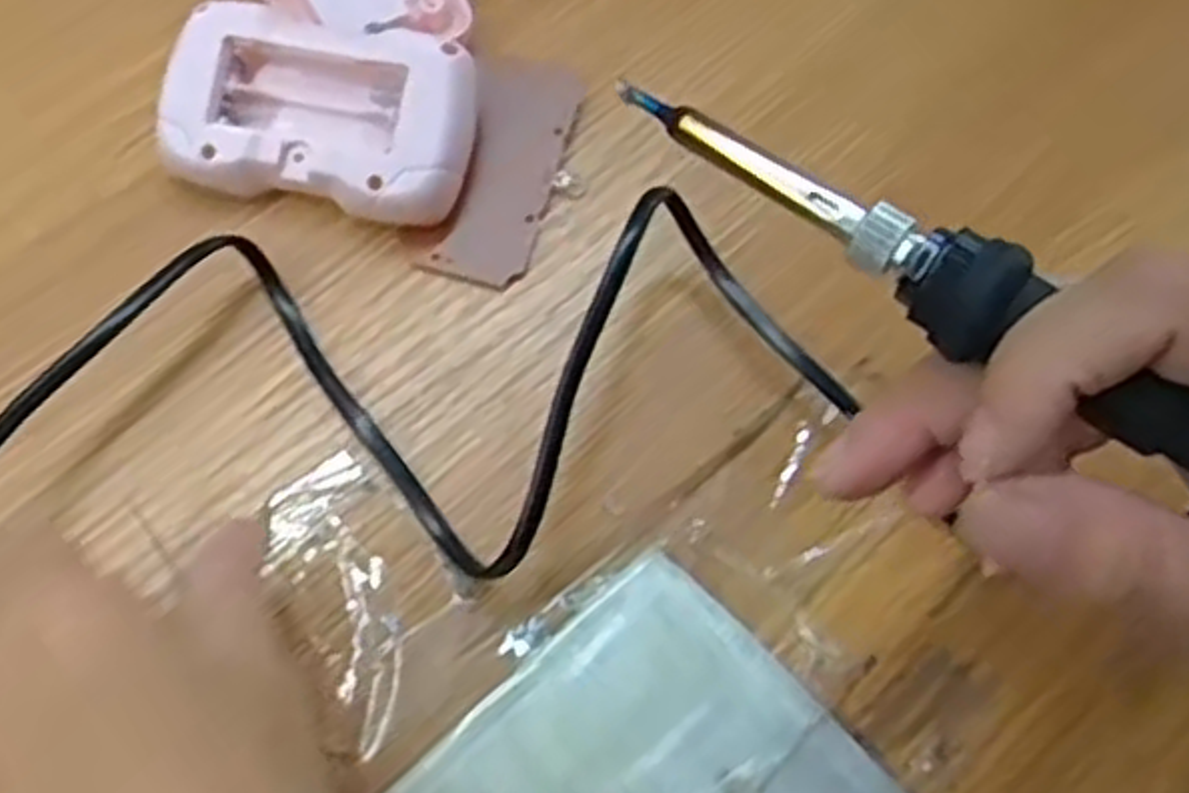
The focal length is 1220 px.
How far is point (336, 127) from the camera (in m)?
0.334
